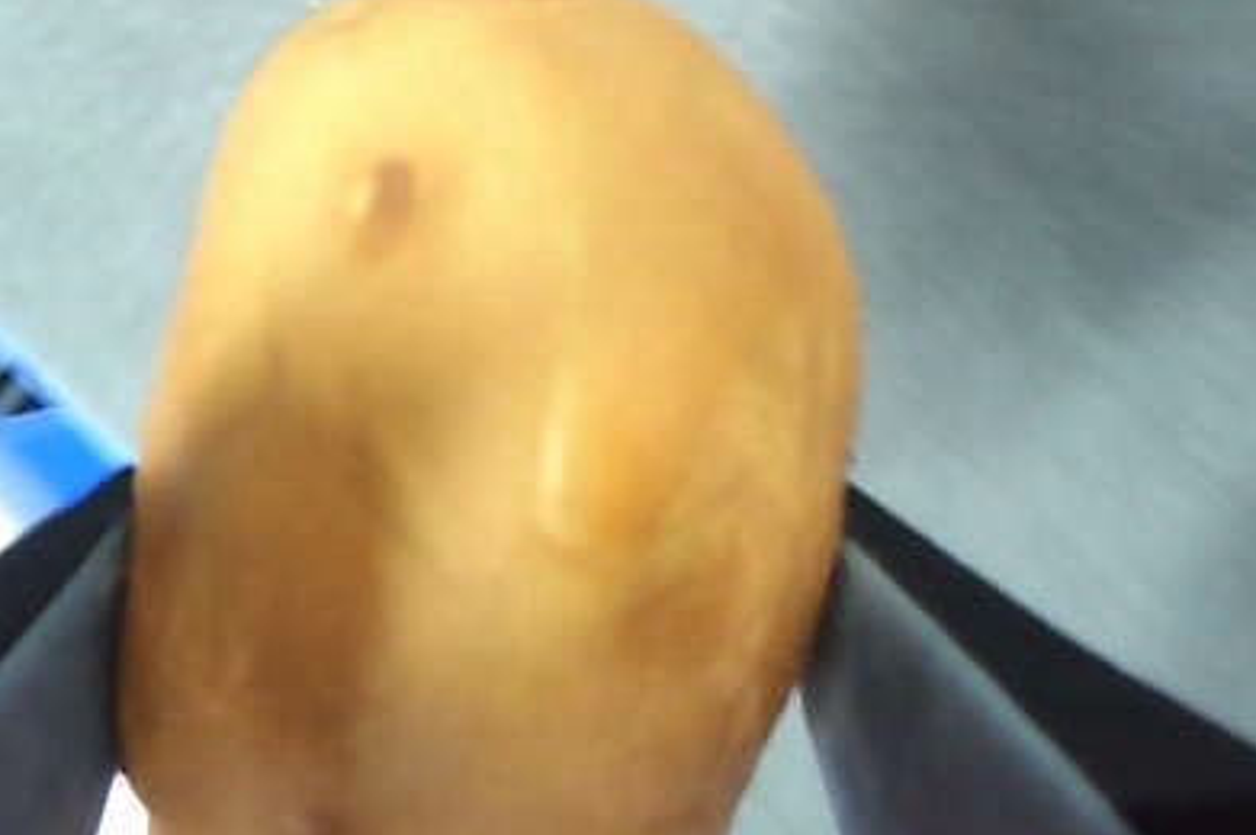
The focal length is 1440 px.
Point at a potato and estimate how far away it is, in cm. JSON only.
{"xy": [505, 399], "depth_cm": 9.3}
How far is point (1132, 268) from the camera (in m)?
0.245
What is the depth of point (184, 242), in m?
0.274
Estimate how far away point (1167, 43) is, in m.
0.240
